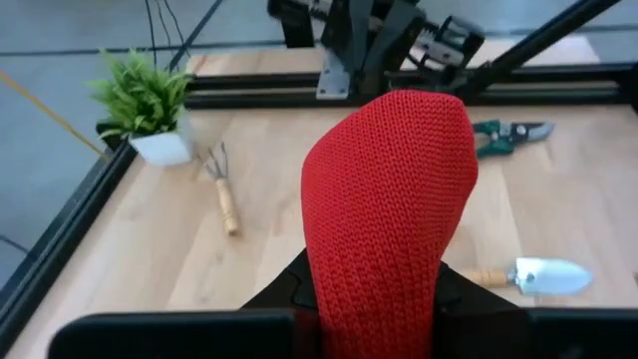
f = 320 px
How much more remote from the camera is the spot at pixel x=82, y=122 than the spot at pixel x=309, y=85? [inches] Round it.
63 in

How much more remote from the camera is the spot at pixel x=44, y=118 than the spot at pixel x=496, y=242? [inches] Round it.
74 in

How much more remote from the camera is the spot at pixel x=153, y=154 than the spot at pixel x=293, y=238? [inches] Round it.
3 in

Range to the spot at pixel x=244, y=205? [inches] Round it.
17 in

How long would a straight line from the spot at pixel x=496, y=242 to the spot at pixel x=309, y=85 be? [inches] Round it.
14 in

How far apart are the spot at pixel x=244, y=205 and the spot at pixel x=293, y=238 in real space, point to point? [inches] Round it.
3 in

Say how far the spot at pixel x=153, y=154 is from the spot at pixel x=44, y=118. [inches] Round it.
98 in

